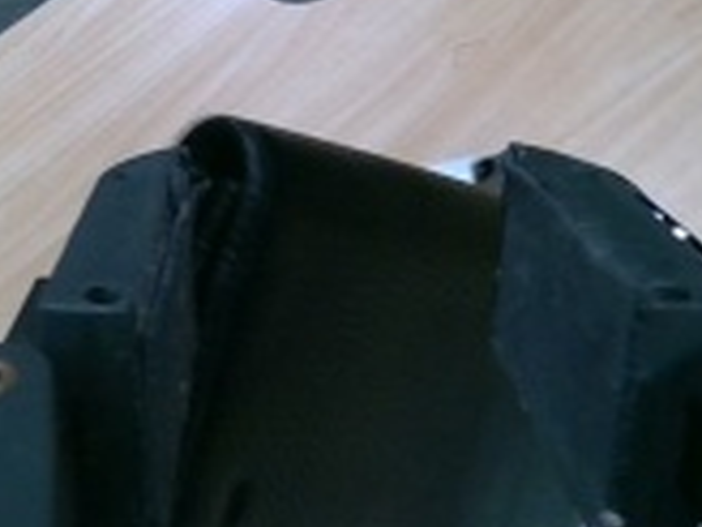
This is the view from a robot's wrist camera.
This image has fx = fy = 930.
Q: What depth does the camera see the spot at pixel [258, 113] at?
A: Relative to the camera, the spot at pixel [258, 113] sits at a depth of 41.2 centimetres.
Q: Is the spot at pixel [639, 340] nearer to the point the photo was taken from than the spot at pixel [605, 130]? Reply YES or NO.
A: YES
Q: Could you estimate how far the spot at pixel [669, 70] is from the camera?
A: The spot at pixel [669, 70] is at a depth of 40.9 centimetres.
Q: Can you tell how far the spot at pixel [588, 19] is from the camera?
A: The depth of the spot at pixel [588, 19] is 42.6 centimetres.
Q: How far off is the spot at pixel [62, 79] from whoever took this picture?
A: Relative to the camera, the spot at pixel [62, 79] sits at a depth of 43.1 centimetres.
